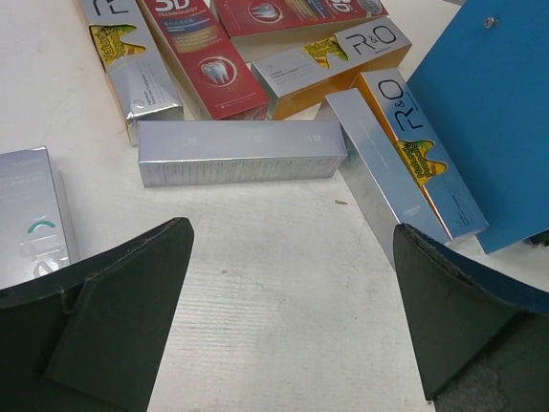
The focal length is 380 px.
Where along the depth axis is the long silver cardboard toothpaste box at pixel column 186, row 153, counting from the camera? 28.6 cm
Operator question: is the long silver cardboard toothpaste box at pixel column 186, row 153 to the gripper's left in this view? Return a boolean. True
pointing line of jaws within 3 cm of the red box at pixel column 266, row 22
Return a boolean. False
How far must the fingertips go to be at the paler grey box at pixel column 141, row 84? 22.4 cm
Estimate how much forward motion is left before the fingertips come level with the red box at pixel column 266, row 22. 28.2 cm
